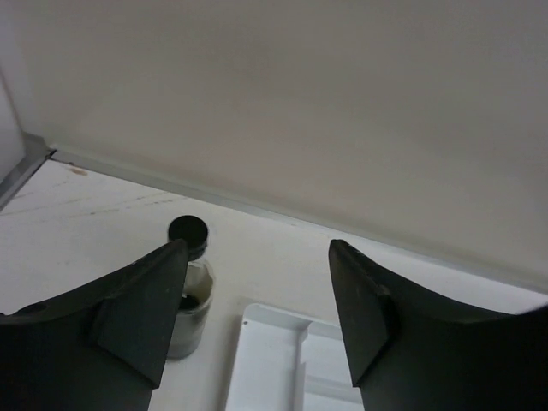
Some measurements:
camera to the spot at pixel x=299, y=366 distance pls
(in centimetres) Number only.
=> 45.1
Does the spot at pixel x=235, y=310 sit beyond the 86 centimetres mark from the camera? True or false?
=> False
What's the distance from my viewpoint to the spot at pixel x=396, y=384 (centimetres)? Number only.
=> 7.4
Measure the spot at pixel x=223, y=241 to the spot at pixel x=235, y=310, straight line. (in centimetres) Number only.
=> 11.9
